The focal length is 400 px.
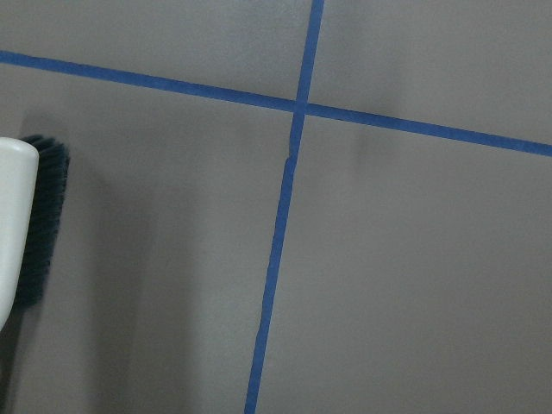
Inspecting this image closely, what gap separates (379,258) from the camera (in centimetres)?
35.8

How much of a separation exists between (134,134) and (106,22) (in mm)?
95

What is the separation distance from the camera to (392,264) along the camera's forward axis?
1.177 feet

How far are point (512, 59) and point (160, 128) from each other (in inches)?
12.33

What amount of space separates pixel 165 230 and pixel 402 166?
216 millimetres

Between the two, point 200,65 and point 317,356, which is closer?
point 200,65

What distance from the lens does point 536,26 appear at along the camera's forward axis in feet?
1.143

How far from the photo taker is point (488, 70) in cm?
35.0

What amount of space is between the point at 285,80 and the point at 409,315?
0.237 m

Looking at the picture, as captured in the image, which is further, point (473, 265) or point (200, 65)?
point (473, 265)

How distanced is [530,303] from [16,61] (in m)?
0.500

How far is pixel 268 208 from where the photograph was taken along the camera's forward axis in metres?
0.351

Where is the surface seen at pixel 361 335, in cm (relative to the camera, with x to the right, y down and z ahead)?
(7.7, 11.8, 36.2)

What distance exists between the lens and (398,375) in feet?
1.202

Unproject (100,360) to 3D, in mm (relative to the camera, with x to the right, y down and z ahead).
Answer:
(-157, 137, 354)

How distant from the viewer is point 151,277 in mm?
351

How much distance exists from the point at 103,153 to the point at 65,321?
0.152 m

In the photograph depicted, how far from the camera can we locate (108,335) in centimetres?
35.3

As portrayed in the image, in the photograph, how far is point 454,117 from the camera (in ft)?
1.153

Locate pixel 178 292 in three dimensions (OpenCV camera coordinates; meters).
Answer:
(-0.088, 0.077, 0.353)

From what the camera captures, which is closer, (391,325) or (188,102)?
(188,102)
